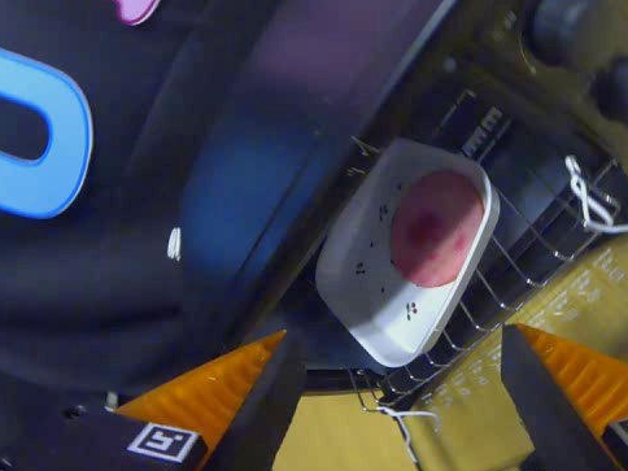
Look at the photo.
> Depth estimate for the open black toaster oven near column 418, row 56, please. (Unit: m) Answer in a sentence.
Along the camera's viewing axis, the open black toaster oven near column 418, row 56 is 0.114 m out.
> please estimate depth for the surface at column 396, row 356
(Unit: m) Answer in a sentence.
The surface at column 396, row 356 has a depth from the camera of 0.243 m.
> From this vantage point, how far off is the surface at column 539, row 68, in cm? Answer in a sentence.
The camera is separated from the surface at column 539, row 68 by 12.3 cm.
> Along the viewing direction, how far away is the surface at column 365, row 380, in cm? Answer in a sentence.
The surface at column 365, row 380 sits 30.0 cm from the camera.
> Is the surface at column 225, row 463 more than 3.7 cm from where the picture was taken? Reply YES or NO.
YES
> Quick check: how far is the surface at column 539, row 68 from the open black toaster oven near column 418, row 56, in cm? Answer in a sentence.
The open black toaster oven near column 418, row 56 lies at a distance from the surface at column 539, row 68 of about 5.0 cm.
